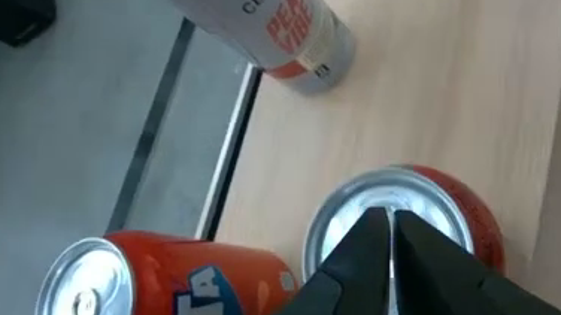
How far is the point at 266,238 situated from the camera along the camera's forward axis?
0.309 meters

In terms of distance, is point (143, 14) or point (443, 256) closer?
point (443, 256)

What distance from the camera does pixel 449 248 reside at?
0.080 m

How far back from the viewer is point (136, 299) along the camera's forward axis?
19.2cm

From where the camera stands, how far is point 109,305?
7.76 inches

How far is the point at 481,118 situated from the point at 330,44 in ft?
0.320

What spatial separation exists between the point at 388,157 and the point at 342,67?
0.214ft

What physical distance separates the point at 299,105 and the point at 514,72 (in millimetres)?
136

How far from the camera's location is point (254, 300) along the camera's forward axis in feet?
0.798

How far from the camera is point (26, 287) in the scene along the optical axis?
184.5 cm

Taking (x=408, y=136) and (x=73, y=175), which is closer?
(x=408, y=136)

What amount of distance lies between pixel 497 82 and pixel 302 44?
0.111 meters

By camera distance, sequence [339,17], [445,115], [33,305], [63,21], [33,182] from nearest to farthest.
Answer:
[445,115]
[339,17]
[33,305]
[33,182]
[63,21]

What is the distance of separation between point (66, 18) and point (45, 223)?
885mm

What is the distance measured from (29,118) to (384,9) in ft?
6.939

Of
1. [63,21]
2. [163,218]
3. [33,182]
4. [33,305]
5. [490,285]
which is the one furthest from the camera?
[63,21]

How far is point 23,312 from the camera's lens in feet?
5.960

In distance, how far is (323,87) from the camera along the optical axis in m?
0.305

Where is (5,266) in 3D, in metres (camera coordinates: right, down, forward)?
(-1.003, 0.401, 1.938)

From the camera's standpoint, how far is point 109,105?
6.134ft

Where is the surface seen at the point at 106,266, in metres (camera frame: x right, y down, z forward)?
(-0.068, 0.043, 0.203)

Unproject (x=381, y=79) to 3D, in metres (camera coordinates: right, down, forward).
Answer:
(0.063, -0.048, 0.294)

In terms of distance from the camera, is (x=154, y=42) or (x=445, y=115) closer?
(x=445, y=115)
